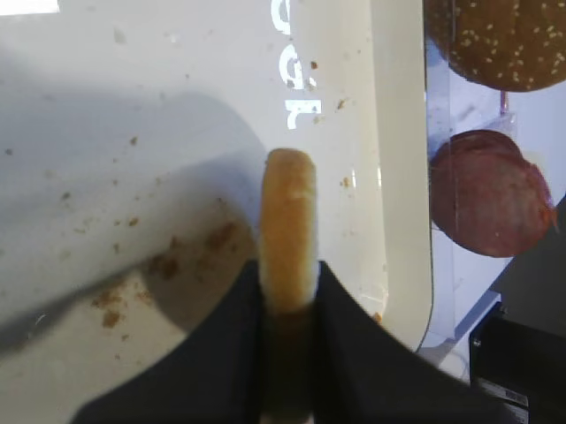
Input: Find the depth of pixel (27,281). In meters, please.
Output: 0.119 m
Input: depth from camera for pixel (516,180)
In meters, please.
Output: 0.222 m
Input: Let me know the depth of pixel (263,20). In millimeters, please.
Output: 167 mm
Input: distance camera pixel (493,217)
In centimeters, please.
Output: 23.5 cm
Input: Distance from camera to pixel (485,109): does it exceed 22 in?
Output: no
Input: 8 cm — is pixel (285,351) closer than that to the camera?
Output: no
